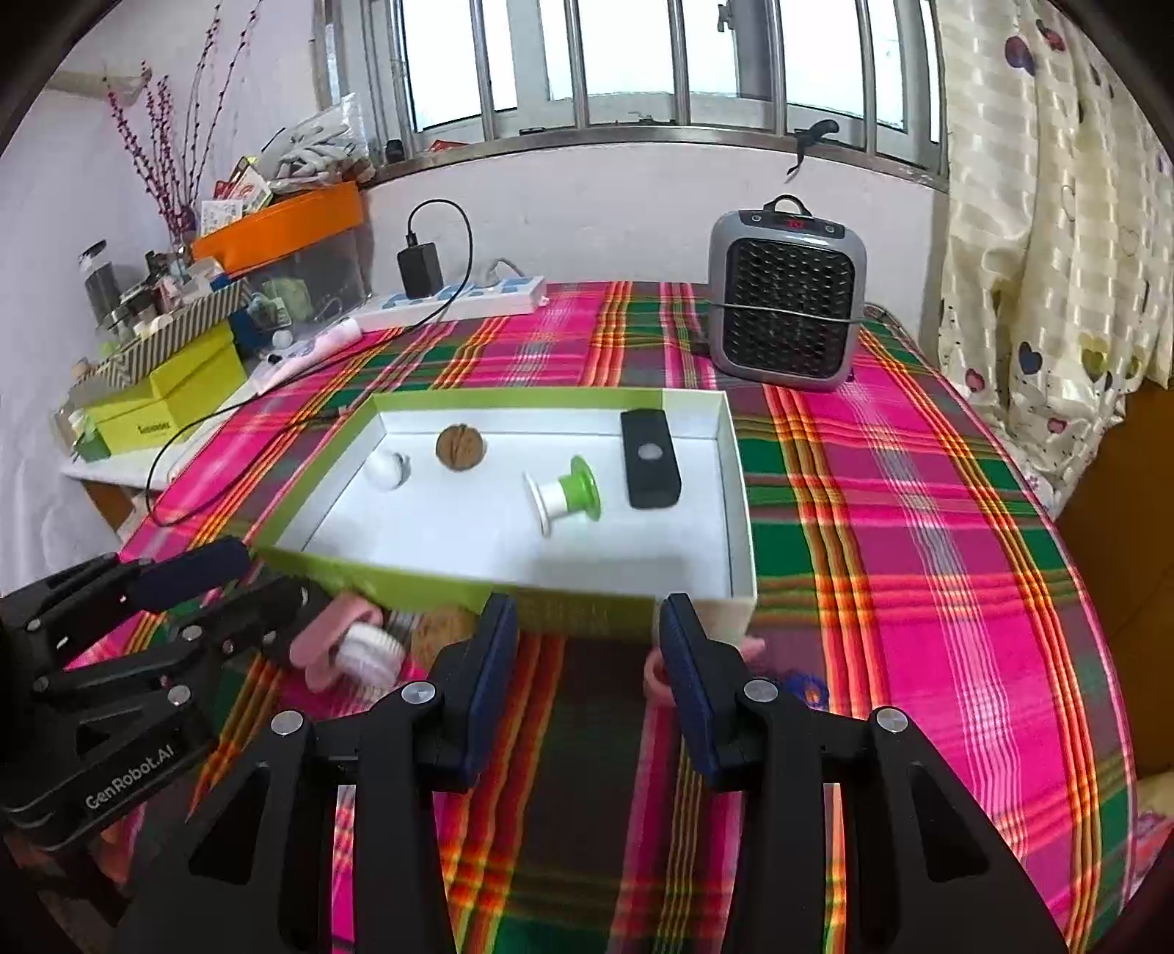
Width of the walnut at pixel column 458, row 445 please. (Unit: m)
My estimate is 0.030 meters.
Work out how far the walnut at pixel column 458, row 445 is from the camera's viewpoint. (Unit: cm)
That's 26.2 centimeters.
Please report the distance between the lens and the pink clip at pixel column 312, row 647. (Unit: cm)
Depth: 15.9 centimeters.
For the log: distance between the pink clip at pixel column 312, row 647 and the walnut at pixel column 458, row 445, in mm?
roughly 145 millimeters
